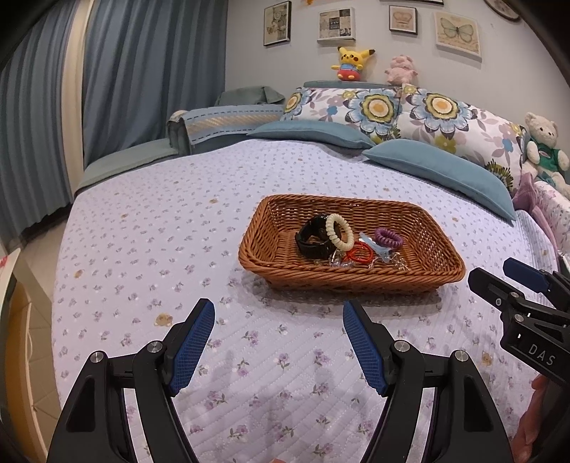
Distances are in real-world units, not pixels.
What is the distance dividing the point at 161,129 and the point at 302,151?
1769mm

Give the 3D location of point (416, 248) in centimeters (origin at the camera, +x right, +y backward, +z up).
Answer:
(22.6, -31.7, -0.6)

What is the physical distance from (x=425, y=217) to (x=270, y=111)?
4.074ft

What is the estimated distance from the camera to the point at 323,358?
191 mm

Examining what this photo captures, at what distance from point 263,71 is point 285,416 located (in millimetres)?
2179

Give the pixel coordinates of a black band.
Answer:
[312,239]

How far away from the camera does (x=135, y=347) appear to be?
177 millimetres

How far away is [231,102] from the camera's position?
172.7cm

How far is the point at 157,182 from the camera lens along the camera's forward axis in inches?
24.47

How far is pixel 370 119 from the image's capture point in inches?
33.85

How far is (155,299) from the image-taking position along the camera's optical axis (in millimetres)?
238

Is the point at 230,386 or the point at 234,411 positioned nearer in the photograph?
the point at 234,411

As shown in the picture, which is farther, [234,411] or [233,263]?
[233,263]

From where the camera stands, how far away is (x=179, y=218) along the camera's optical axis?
16.66 inches

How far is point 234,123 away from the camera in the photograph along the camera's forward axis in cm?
106.6

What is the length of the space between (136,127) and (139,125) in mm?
36

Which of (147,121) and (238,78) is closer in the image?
(147,121)

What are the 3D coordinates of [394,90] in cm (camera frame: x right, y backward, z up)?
(57.1, -79.6, 77.4)
